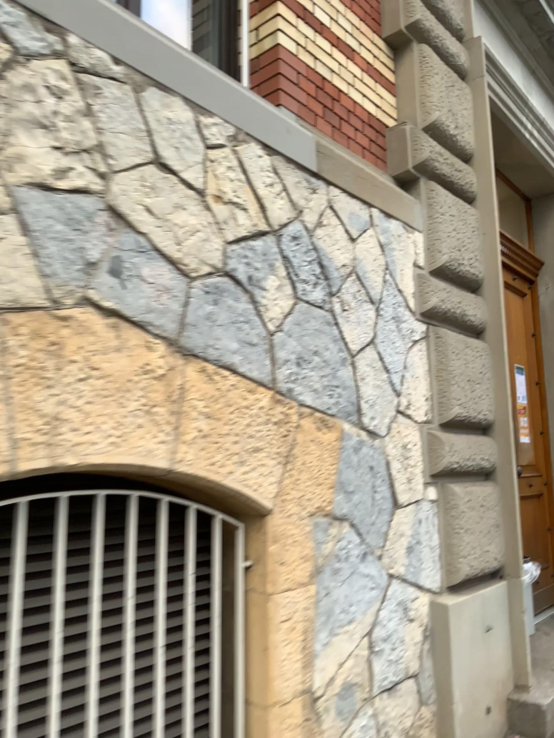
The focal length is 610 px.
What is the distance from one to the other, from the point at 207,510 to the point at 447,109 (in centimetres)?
267

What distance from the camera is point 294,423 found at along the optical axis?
222cm

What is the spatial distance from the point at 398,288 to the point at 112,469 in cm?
175

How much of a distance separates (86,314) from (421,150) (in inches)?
89.2

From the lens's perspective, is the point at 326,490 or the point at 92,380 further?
the point at 326,490

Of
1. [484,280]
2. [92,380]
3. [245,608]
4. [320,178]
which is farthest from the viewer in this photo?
[484,280]

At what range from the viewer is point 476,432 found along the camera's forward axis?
124 inches

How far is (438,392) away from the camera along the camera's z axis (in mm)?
2986

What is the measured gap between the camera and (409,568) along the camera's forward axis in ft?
8.78

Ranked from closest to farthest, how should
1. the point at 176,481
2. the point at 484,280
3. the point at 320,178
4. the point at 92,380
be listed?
the point at 92,380 < the point at 176,481 < the point at 320,178 < the point at 484,280

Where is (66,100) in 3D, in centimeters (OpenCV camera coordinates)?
(-56, -70, 165)

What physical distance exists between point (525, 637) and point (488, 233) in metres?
2.16

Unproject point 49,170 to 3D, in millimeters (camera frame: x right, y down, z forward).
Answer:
(-590, -497, 1596)

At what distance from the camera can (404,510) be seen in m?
2.74

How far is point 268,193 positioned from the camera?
7.46 ft

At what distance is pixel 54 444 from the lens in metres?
1.50

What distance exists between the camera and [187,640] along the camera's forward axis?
6.05 ft

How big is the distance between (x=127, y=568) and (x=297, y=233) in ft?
4.46

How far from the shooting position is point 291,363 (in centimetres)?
225

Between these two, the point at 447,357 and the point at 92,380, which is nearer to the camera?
the point at 92,380

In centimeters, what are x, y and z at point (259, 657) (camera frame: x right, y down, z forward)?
(-5, 96, 198)

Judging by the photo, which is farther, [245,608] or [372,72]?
[372,72]

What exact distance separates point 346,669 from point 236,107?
211 centimetres
